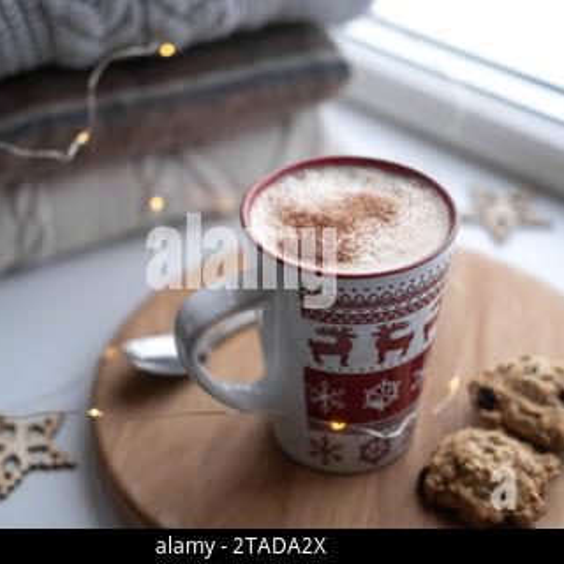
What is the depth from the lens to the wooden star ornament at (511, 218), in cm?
72.4
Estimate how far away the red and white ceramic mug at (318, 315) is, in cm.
46.9
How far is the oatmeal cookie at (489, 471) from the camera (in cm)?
47.5
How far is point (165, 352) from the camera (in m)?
0.577
